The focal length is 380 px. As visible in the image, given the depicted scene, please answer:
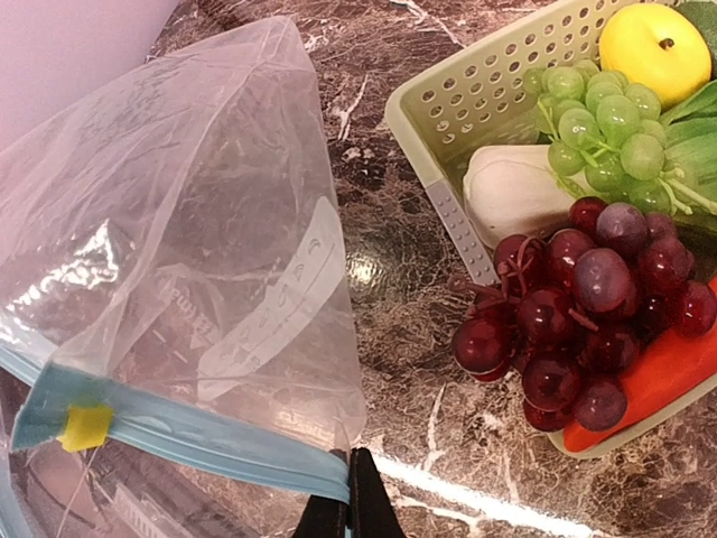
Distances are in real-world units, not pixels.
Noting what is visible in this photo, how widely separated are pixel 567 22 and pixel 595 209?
139 mm

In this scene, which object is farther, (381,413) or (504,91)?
(381,413)

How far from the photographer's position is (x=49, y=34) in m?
0.418

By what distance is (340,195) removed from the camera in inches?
11.80

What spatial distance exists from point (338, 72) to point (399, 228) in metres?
0.173

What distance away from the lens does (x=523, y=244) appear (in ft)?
0.405

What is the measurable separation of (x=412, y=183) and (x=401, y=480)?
0.690 ft

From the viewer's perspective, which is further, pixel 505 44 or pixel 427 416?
pixel 427 416

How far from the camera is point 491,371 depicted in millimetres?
126

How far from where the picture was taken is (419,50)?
11.68 inches

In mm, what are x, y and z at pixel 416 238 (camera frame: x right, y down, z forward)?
(47, -22, 265)

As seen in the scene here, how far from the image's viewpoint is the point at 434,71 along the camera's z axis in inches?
7.49

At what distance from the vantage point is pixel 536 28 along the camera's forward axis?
0.175m

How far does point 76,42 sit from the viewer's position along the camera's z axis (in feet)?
1.527

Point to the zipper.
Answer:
(191, 432)

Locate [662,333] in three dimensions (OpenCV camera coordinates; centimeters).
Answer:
(11.9, 2.4, 11.0)

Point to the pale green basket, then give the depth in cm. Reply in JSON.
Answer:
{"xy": [482, 80], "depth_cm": 20.3}

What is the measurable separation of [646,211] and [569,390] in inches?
3.36

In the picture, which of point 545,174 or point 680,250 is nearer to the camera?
point 680,250
